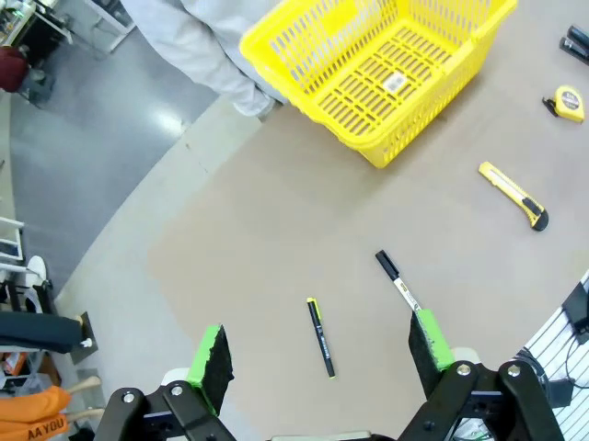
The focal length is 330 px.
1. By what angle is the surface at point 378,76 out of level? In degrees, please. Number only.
1
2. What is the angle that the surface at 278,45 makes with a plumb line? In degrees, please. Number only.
5
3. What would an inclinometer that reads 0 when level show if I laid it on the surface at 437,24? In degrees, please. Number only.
83
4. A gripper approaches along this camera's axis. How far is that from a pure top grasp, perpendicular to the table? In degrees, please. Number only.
23
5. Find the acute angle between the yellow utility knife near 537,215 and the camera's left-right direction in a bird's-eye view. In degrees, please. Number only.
45
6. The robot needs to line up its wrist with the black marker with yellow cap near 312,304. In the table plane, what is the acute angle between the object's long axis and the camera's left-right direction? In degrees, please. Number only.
75
